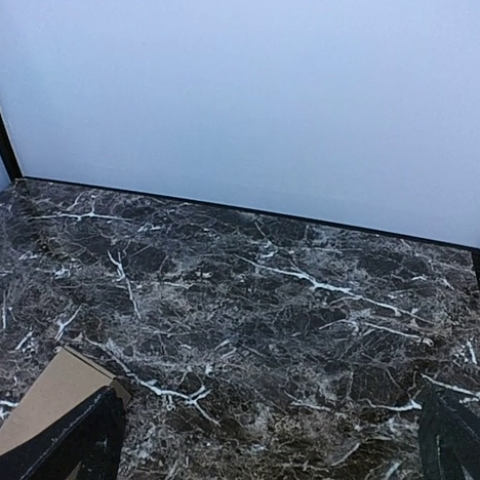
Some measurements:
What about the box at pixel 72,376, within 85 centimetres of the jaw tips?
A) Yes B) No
A
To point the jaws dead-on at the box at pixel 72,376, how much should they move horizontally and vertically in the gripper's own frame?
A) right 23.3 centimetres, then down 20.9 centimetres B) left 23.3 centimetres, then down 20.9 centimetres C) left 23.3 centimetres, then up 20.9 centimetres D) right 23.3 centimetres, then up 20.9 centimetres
B
